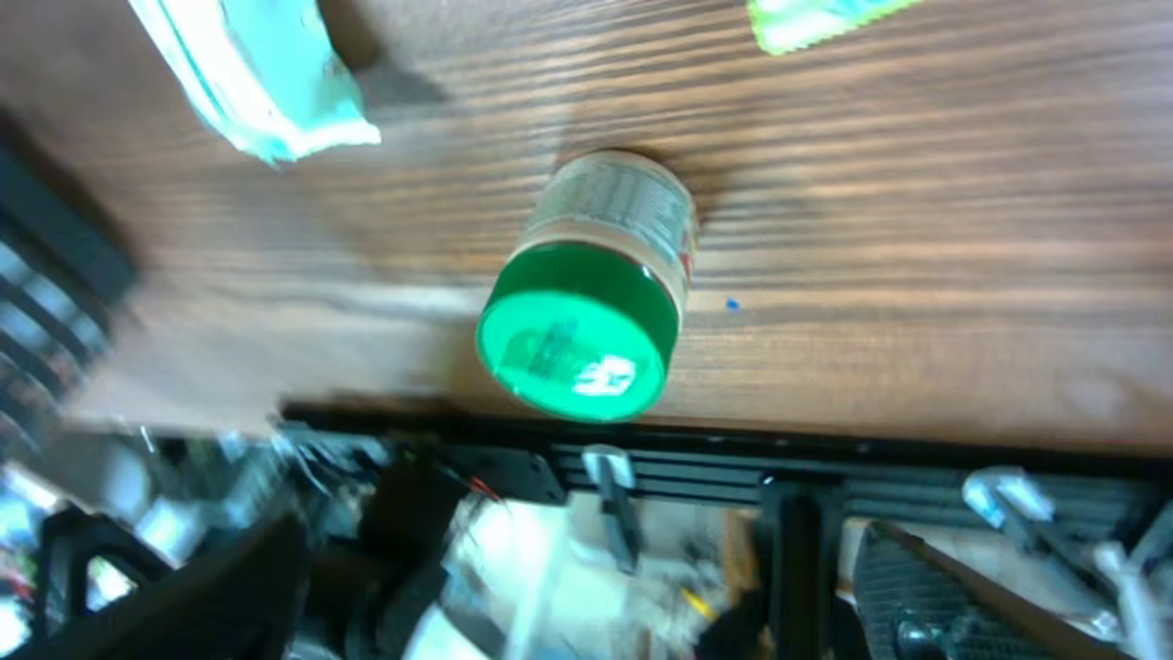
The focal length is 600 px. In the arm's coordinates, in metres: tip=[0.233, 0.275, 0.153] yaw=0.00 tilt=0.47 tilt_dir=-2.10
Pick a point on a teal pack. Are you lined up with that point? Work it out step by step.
Teal pack: at (779, 35)
Spot straight below the gripper: (704, 85)
Gap right in the image: about 0.019 m
Gap up in the image: about 0.029 m
Image right, in the arm's axes = (cos(yaw), sin(yaw)) = (cos(0.00), sin(0.00)) = (1.000, 0.000)
Image up, in the arm's axes = (-sin(yaw), cos(yaw)) = (0.000, 1.000)
Move = gap right * image right + gap up * image up = 0.019 * (1.000, 0.000) + 0.029 * (0.000, 1.000) = (0.019, 0.029) m
Goal = tip + move = (0.233, 0.275) + (0.019, 0.029) = (0.252, 0.304) m
Distance to move = sqrt(0.019^2 + 0.029^2) = 0.035 m
Lined up (within 0.02 m)? 0.035 >= 0.02, so no
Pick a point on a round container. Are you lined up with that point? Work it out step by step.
Round container: at (583, 310)
Spot straight below the gripper: (704, 85)
Gap right in the image: about -0.021 m
Gap up in the image: about -0.036 m
Image right, in the arm's axes = (cos(yaw), sin(yaw)) = (cos(0.00), sin(0.00)) = (1.000, 0.000)
Image up, in the arm's axes = (-sin(yaw), cos(yaw)) = (0.000, 1.000)
Move = gap right * image right + gap up * image up = -0.021 * (1.000, 0.000) + (-0.036) * (0.000, 1.000) = (-0.021, -0.036) m
Goal = tip + move = (0.233, 0.275) + (-0.021, -0.036) = (0.212, 0.239) m
Distance to move = sqrt((-0.021)^2 + (-0.036)^2) = 0.042 m
Lined up (within 0.02 m)? 0.042 >= 0.02, so no
